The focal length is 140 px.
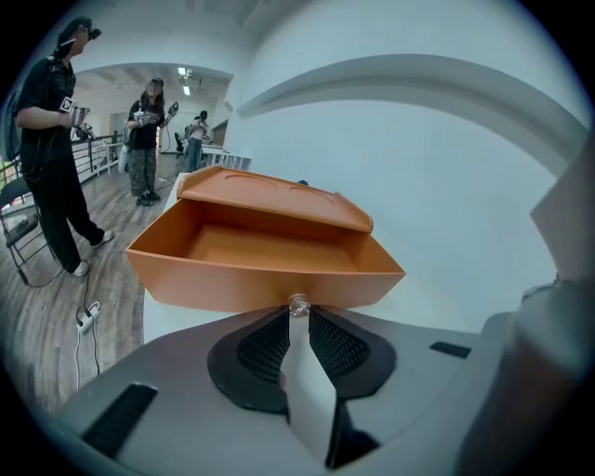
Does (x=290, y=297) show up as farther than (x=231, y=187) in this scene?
No

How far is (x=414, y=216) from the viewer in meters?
0.48

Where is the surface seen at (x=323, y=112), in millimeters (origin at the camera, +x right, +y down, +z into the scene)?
(163, -824, 725)

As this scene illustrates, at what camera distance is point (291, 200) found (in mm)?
182

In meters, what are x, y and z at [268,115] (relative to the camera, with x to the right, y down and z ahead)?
(-0.341, -1.361, 1.246)

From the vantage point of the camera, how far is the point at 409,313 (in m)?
0.17

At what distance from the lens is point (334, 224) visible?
170mm

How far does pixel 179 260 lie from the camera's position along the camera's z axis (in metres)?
0.08

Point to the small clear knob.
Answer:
[299, 305]

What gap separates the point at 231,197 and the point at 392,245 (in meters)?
0.65

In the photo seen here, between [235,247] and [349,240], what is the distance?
0.16 m

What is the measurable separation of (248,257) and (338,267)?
0.11m

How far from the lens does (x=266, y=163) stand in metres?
1.35

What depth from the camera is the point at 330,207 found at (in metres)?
0.20

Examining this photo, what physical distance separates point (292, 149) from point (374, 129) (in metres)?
0.66

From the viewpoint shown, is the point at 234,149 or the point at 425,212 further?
the point at 234,149

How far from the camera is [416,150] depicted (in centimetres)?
41.5

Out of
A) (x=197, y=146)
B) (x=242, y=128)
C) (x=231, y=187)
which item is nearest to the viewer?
(x=231, y=187)
